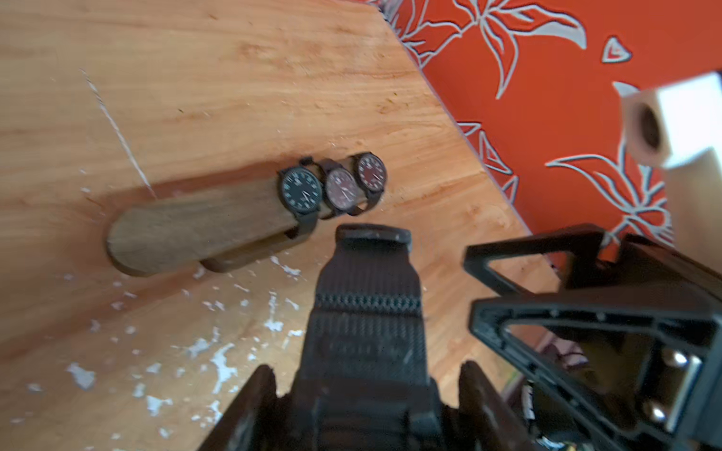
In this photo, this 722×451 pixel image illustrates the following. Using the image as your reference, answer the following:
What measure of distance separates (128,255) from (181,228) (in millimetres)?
36

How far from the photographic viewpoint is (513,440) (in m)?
0.069

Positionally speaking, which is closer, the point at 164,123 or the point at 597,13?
the point at 164,123

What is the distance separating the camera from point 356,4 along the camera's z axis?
0.683 m

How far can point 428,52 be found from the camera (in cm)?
74.6

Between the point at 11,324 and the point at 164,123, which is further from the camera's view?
the point at 164,123

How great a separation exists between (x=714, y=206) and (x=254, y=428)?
0.202 meters

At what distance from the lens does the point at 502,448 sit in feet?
0.225

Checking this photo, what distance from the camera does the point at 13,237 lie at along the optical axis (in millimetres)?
257

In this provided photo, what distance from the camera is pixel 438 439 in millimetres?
77

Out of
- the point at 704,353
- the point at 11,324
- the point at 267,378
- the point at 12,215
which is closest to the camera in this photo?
the point at 267,378

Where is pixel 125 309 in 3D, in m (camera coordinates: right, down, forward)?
(-0.194, 0.064, 0.272)

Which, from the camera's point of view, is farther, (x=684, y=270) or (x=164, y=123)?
(x=164, y=123)

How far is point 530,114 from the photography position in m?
0.617

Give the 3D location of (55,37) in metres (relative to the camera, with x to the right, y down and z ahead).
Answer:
(-0.331, -0.192, 0.336)

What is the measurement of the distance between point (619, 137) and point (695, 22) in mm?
167

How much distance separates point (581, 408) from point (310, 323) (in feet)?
0.420

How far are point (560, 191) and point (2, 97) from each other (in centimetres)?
79.3

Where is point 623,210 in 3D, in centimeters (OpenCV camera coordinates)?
(45.7, -2.6, 54.9)

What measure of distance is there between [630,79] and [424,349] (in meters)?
0.634

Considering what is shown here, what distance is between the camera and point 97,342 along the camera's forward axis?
0.256 m

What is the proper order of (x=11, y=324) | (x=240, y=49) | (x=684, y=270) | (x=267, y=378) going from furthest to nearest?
(x=240, y=49) → (x=11, y=324) → (x=684, y=270) → (x=267, y=378)

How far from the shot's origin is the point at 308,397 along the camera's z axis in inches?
3.04
